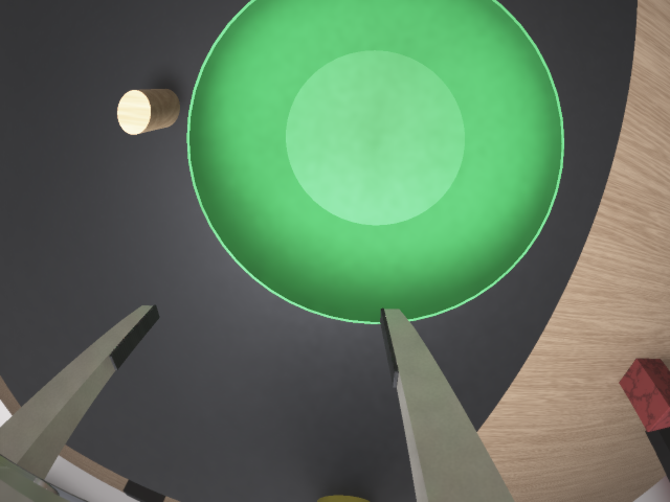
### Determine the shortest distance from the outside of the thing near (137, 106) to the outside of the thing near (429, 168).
4.3 cm.

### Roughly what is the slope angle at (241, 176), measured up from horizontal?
51 degrees.

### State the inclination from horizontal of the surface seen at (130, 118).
0 degrees.

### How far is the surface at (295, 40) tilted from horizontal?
45 degrees.

